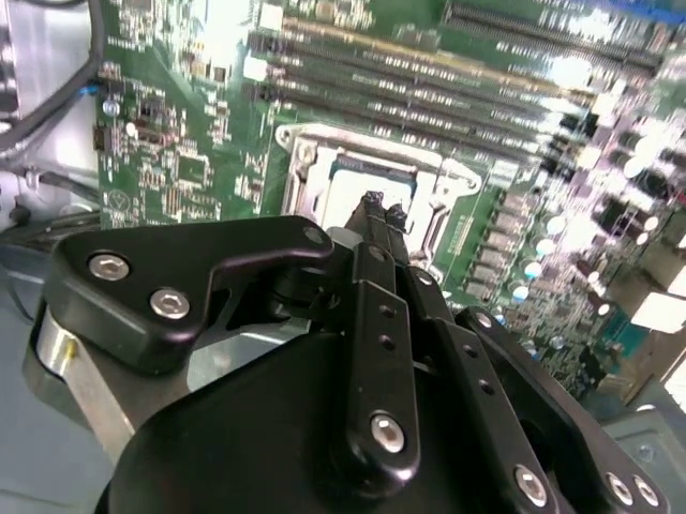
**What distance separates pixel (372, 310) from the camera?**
3.5 inches.

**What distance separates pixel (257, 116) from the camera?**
8.0 inches.

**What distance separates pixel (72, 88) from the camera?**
7.0 inches.

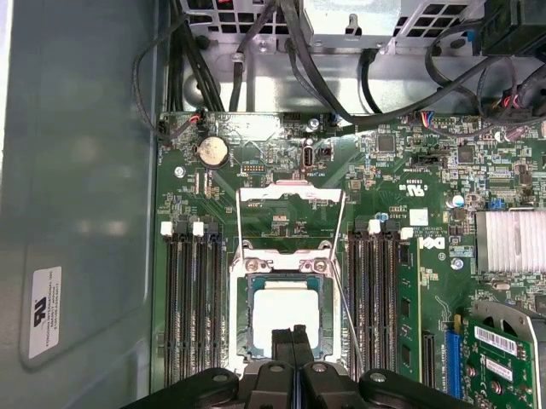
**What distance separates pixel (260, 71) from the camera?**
10.2 inches.

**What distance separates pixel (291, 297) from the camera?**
8.8 inches.

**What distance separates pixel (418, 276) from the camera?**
8.0 inches.

